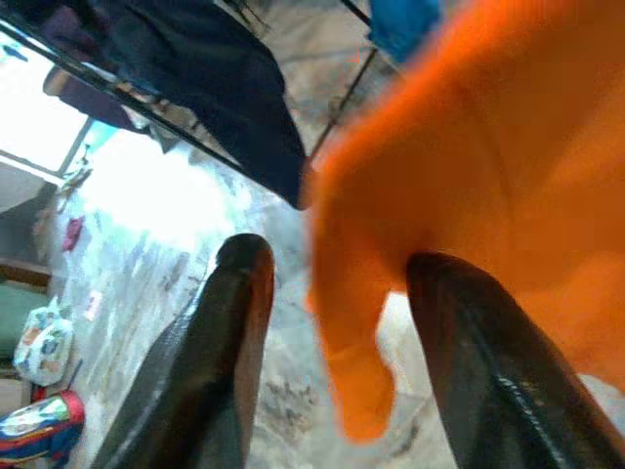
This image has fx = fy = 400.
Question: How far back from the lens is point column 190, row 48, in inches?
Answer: 18.2in.

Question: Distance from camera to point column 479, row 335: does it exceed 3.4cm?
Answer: Yes.

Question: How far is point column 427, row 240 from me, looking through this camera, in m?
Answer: 0.094m.

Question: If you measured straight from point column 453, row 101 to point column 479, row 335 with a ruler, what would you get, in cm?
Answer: 4.2cm.

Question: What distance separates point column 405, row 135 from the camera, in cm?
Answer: 7.5cm.

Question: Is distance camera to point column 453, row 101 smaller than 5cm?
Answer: No.

